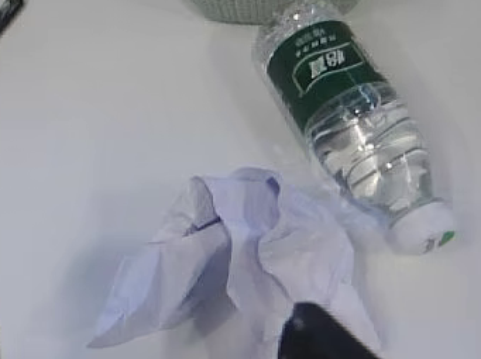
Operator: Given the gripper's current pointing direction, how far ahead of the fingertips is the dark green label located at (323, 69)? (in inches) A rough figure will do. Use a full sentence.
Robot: The dark green label located at (323, 69) lies ahead of the gripper tips, along the gripper axis, by 12 in.
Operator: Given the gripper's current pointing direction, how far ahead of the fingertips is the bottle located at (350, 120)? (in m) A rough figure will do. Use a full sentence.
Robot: Measured along the approach axis, the fingertips are short of the bottle located at (350, 120) by 0.28 m.
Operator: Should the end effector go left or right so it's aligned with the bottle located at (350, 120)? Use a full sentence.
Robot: With the gripper as reference, the bottle located at (350, 120) sits to the right.
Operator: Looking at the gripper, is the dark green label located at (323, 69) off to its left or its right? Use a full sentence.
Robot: For alignment with the dark green label located at (323, 69), the direction of travel is right.
